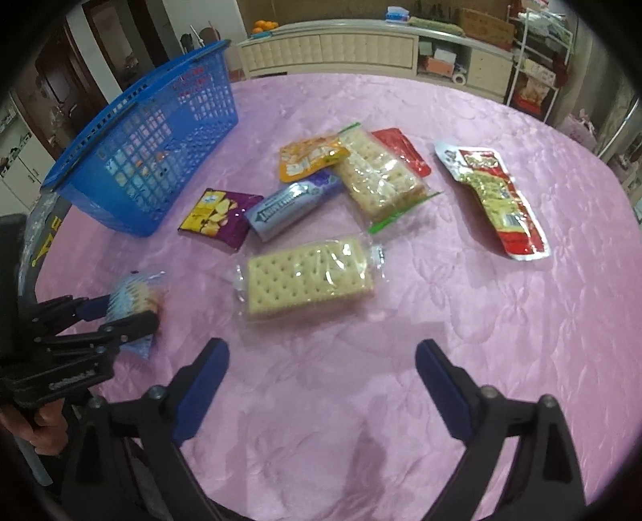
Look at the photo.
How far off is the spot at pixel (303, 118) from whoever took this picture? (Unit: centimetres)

26.9 cm

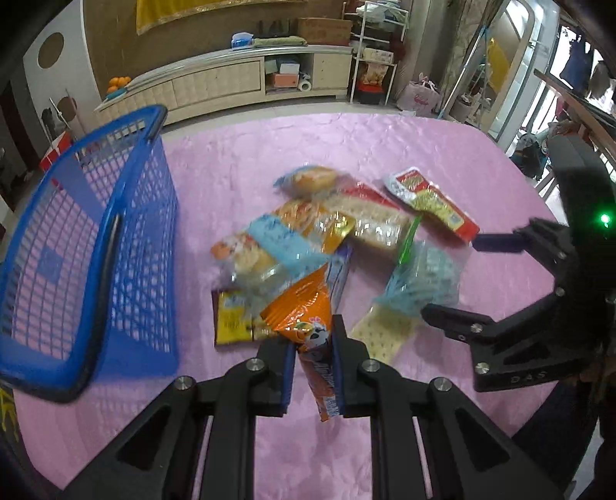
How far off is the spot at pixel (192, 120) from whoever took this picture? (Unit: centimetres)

119.6 cm

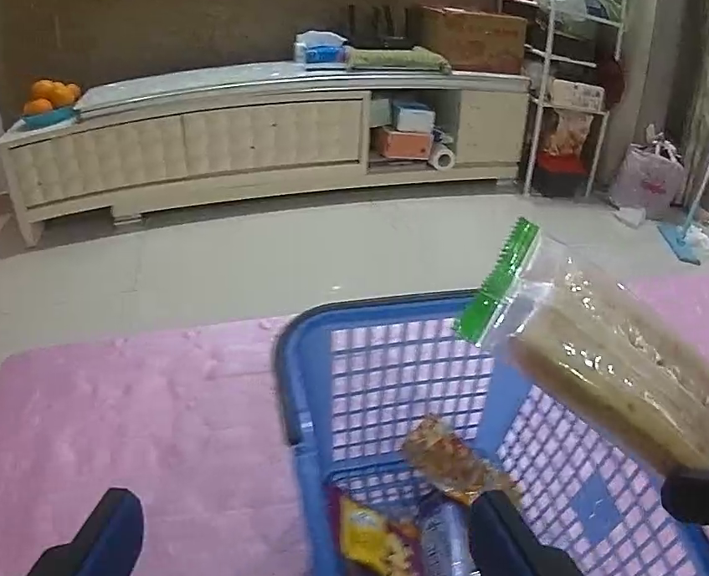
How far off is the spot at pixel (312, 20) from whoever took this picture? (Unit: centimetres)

164.7 cm

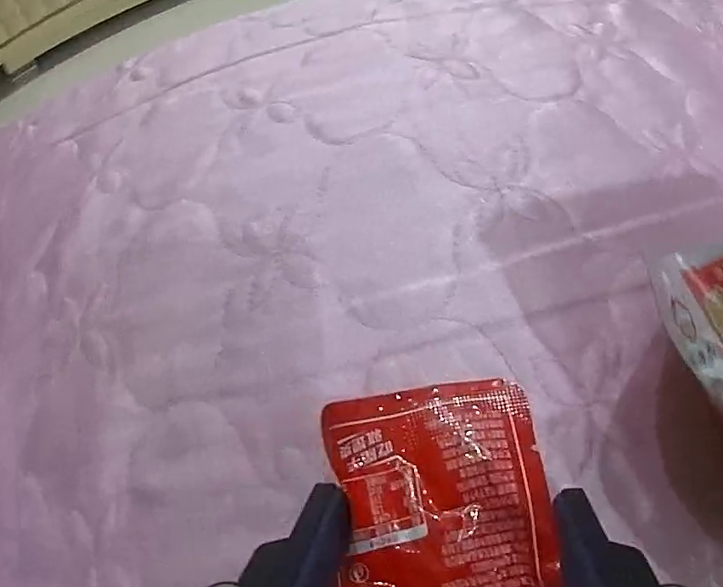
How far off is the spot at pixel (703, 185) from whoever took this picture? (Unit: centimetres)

15.0 cm

